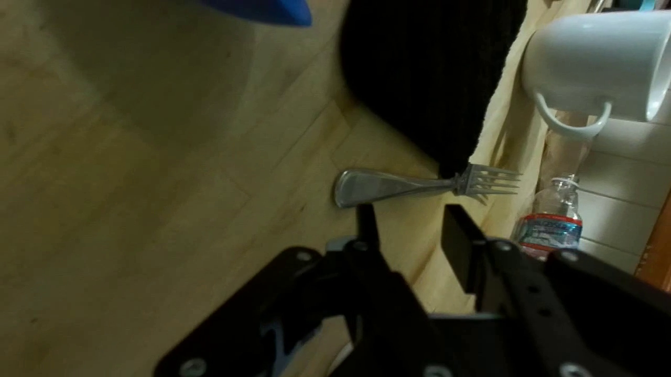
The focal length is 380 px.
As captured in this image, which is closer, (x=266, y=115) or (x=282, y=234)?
(x=266, y=115)

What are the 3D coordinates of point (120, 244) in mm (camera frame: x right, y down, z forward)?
(-80, 20, 141)

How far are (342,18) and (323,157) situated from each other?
6.8 cm

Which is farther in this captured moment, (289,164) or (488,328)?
(289,164)

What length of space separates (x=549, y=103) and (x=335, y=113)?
229 mm

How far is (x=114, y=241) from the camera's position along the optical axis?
0.139m

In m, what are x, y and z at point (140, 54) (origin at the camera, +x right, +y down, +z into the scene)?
(-0.065, -0.045, 0.128)

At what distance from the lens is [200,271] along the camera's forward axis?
16.8 cm

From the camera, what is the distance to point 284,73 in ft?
0.557

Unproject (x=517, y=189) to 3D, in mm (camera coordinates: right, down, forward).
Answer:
(196, 0, 419)

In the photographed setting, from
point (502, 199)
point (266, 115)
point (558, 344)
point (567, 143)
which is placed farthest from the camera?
point (567, 143)

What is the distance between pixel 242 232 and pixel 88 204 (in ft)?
0.212

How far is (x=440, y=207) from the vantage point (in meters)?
0.306

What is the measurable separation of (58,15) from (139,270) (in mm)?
90

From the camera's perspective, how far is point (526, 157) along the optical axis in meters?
0.410

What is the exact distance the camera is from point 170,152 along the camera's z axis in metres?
0.144

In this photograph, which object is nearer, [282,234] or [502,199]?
[282,234]

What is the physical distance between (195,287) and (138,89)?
0.086 m

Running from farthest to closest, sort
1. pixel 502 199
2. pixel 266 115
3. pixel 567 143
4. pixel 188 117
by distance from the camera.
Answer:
pixel 567 143 → pixel 502 199 → pixel 266 115 → pixel 188 117

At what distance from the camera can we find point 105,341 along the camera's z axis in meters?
0.147

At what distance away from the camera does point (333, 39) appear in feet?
0.601

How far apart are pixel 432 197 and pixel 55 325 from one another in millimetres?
237

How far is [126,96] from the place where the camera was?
12.8cm
